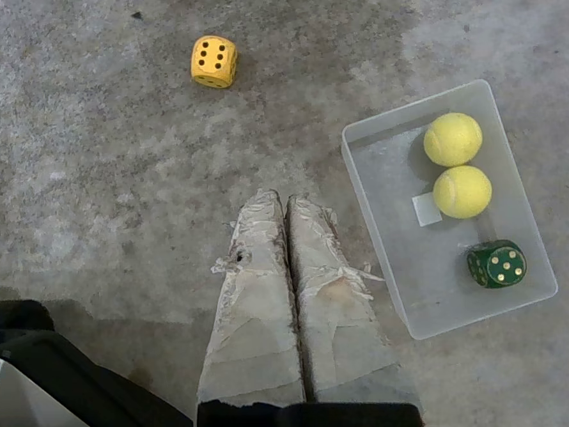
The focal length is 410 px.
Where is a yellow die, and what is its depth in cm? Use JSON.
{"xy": [215, 60], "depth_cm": 51.4}
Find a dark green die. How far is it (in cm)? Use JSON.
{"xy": [496, 263], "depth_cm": 49.9}
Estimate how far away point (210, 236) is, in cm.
57.0
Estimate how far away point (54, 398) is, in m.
0.33
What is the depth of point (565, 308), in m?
0.55
